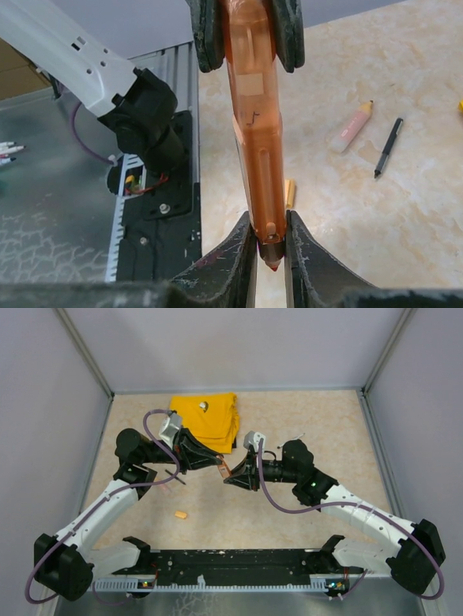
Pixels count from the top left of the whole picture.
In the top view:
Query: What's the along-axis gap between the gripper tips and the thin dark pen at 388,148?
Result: Approximately 9.4 inches
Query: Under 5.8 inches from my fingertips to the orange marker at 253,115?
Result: Yes
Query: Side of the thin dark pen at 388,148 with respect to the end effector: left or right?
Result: Right
